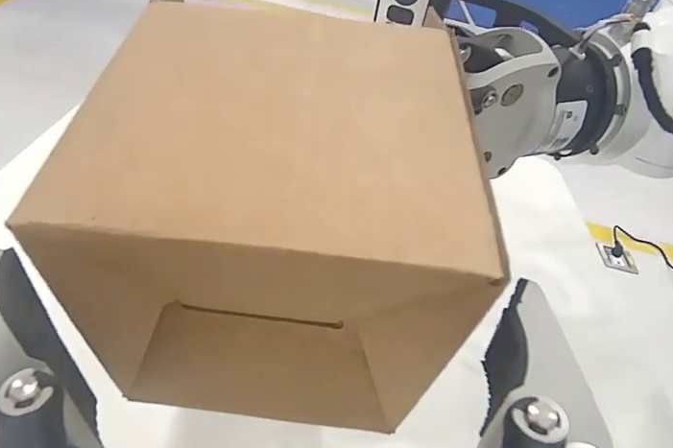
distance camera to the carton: 3 inches
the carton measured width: 3 inches
